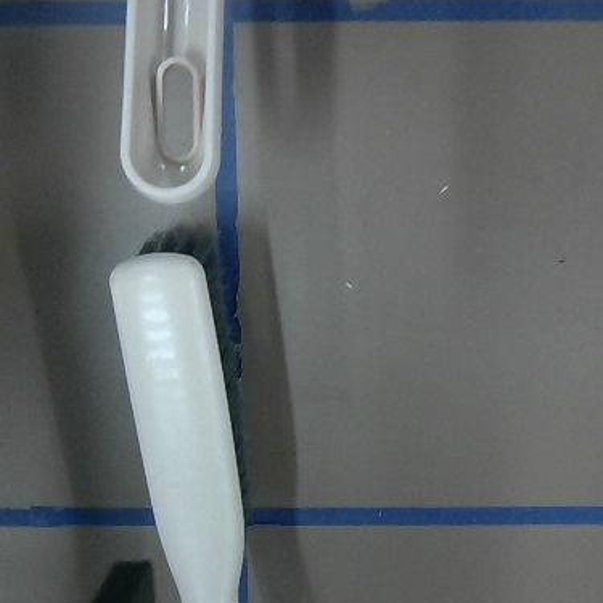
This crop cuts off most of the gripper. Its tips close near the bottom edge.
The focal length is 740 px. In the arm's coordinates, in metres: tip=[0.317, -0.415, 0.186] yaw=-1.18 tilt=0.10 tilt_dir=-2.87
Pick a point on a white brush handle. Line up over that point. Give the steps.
White brush handle: at (158, 288)
Spot straight below the gripper: (355, 351)
Offset right in the picture ≈ -0.077 m
Offset up in the picture ≈ 0.042 m
Picture right, in the arm's axes = (cos(yaw), sin(yaw)) = (cos(-1.18), sin(-1.18)) = (0.381, -0.925)
Picture up, in the arm's axes = (-sin(yaw), cos(yaw)) = (0.925, 0.381)
Move = offset right * picture right + offset up * picture up = -0.077 * (0.381, -0.925) + 0.042 * (0.925, 0.381) = (0.010, 0.087) m
Goal = tip + move = (0.317, -0.415) + (0.010, 0.087) = (0.327, -0.328) m
Distance to move = sqrt(0.010^2 + 0.087^2) = 0.088 m
Lined up to begin with (within 0.02 m)? 0.088 >= 0.02, so no
